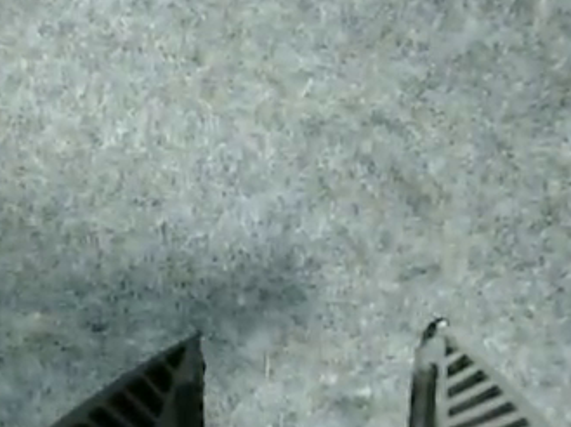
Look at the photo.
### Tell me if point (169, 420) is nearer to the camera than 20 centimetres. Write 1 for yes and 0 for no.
1

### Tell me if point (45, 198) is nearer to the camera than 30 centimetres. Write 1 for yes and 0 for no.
1

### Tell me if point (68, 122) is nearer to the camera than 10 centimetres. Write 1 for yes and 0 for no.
0

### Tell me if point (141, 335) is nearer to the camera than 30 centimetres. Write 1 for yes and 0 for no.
1

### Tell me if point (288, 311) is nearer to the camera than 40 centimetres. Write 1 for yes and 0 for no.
1

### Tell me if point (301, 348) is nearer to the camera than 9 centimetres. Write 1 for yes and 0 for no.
0

